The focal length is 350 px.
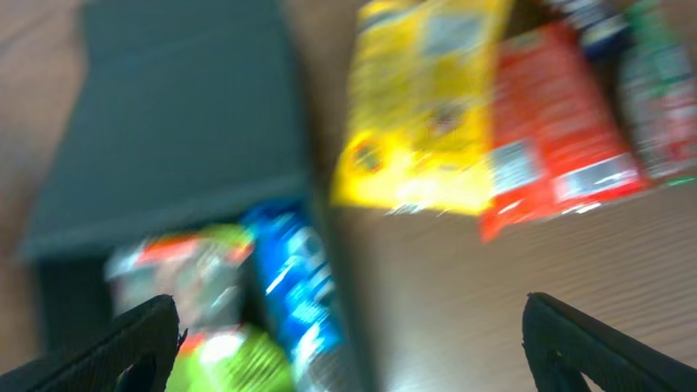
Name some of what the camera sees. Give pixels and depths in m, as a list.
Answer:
- red packet (550, 131): 0.240 m
- yellow packet (425, 109): 0.247 m

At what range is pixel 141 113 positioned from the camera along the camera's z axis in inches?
10.96

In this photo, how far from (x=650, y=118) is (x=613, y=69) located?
0.159ft

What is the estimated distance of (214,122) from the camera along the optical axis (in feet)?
0.83

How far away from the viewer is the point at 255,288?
267mm

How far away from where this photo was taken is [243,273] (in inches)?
10.35

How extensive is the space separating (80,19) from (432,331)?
427mm

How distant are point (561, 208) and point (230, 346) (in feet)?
0.81

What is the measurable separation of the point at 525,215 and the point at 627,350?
0.629ft

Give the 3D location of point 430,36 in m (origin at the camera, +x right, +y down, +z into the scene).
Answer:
(0.061, -0.112, 0.250)

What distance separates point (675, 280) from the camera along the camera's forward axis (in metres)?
0.25

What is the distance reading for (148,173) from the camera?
0.24 metres

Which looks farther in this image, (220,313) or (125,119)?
(125,119)

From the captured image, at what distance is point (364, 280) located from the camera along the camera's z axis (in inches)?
11.03

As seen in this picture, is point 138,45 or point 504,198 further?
point 138,45

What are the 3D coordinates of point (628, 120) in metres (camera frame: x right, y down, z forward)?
(0.205, -0.054, 0.253)

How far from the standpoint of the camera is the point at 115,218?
0.740ft

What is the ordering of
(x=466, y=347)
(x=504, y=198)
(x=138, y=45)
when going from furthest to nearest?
1. (x=138, y=45)
2. (x=466, y=347)
3. (x=504, y=198)
